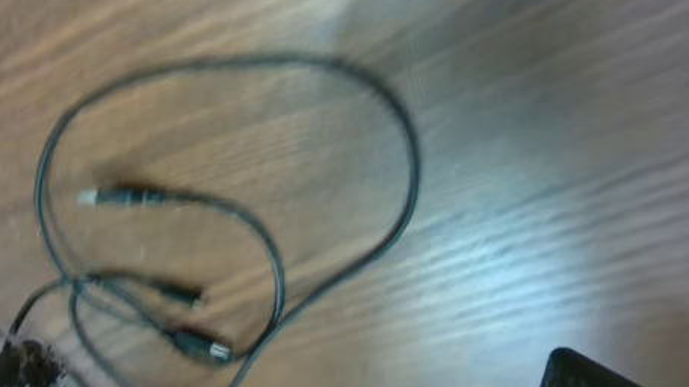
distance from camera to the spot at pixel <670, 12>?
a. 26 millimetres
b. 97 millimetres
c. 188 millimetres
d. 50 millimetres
c.
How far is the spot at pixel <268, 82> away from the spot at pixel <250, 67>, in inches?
0.4 inches
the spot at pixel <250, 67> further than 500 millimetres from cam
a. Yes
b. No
b.
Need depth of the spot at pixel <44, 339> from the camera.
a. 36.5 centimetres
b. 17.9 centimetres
a.
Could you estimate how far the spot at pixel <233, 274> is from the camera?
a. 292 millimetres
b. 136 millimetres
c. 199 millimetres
a.
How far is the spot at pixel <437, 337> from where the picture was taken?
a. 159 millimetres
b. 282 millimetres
b.
